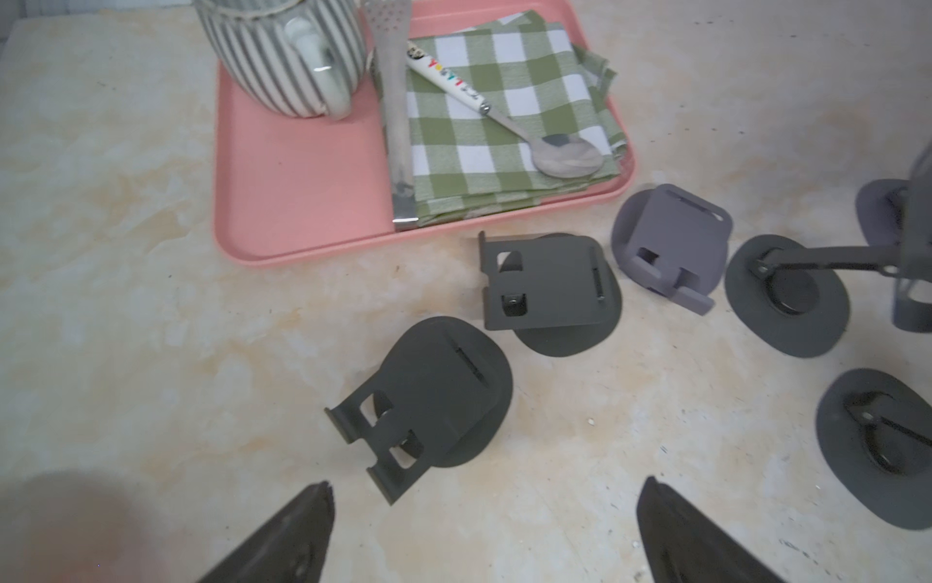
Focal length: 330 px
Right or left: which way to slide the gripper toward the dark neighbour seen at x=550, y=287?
right
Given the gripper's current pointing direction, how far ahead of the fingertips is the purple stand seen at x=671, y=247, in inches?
approx. 5.8 in
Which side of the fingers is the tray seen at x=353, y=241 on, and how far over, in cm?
left 8.7 cm
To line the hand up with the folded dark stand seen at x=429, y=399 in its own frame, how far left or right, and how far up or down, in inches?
left 1.1 in; down 1.5 in
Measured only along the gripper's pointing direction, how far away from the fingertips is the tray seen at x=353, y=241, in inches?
approx. 6.4 in
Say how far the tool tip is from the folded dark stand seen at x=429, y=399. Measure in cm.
approx. 9.3 cm
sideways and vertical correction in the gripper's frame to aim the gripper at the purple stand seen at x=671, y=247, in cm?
right 12.9 cm; up 2.4 cm
